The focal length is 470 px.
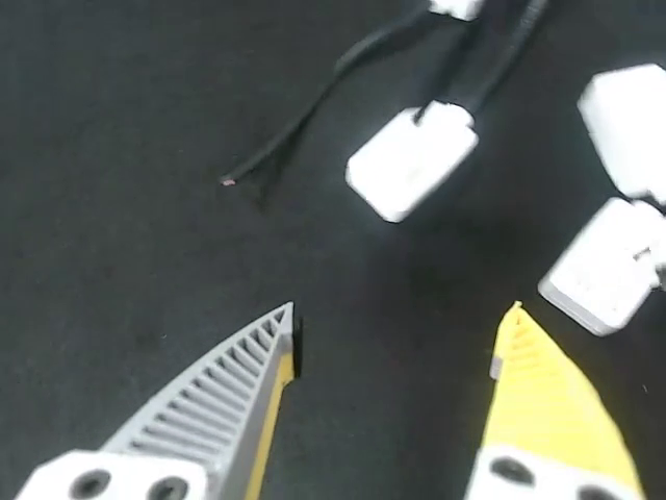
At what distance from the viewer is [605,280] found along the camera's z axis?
18.2cm

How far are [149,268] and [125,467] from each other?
12.8cm

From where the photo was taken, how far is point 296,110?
0.659 ft

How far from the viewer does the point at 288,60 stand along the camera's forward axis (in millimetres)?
205

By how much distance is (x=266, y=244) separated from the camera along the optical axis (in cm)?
19.3

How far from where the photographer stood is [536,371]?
0.10 m

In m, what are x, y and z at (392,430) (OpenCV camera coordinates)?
(0.024, 0.070, 0.183)

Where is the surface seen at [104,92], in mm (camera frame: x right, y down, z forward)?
(-98, -68, 203)

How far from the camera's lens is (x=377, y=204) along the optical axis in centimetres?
18.8

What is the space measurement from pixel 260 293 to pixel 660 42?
0.21m

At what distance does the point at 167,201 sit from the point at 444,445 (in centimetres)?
14.8

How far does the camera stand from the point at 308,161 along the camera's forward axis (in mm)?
198

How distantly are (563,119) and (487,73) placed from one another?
0.04 metres

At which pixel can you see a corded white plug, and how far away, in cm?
(411,160), 18.1 cm

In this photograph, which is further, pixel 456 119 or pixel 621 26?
pixel 621 26

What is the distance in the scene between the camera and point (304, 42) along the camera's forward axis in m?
0.21
